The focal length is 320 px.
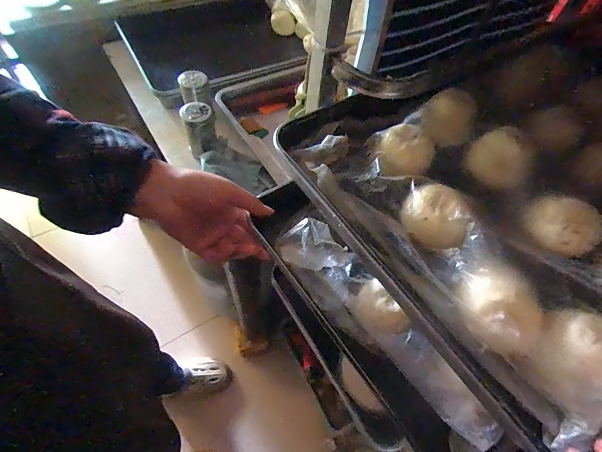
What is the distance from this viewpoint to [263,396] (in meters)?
1.286

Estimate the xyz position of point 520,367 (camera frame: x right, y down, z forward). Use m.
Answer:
(0.176, 0.113, 0.252)

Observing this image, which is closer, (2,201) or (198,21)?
(2,201)

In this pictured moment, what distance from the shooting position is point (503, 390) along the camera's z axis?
0.258 meters

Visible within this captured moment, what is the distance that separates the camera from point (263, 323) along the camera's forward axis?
1318mm

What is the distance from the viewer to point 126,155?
373 millimetres

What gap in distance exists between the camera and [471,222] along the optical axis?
291mm

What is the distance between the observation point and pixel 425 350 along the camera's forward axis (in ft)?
1.084

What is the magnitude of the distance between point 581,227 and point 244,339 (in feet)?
3.925

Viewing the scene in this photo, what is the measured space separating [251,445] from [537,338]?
1.297 metres

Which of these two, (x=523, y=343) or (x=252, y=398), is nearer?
(x=523, y=343)

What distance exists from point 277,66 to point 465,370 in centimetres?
83.4

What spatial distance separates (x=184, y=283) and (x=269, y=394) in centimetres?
57.5

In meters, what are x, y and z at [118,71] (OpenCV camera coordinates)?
(-0.596, -0.504, 1.030)

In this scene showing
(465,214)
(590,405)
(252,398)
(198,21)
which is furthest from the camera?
(252,398)

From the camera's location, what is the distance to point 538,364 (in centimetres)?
24.7

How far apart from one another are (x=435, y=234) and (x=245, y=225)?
23.7cm

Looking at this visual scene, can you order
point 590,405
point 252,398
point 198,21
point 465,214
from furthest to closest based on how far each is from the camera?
point 252,398 > point 198,21 > point 465,214 > point 590,405

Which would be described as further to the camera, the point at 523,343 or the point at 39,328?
the point at 39,328

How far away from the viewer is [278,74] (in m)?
0.867

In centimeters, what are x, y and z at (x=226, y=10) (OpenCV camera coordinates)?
(-28.6, -83.1, 121.6)

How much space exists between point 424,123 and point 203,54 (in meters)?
1.176

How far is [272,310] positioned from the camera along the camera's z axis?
132.6 centimetres
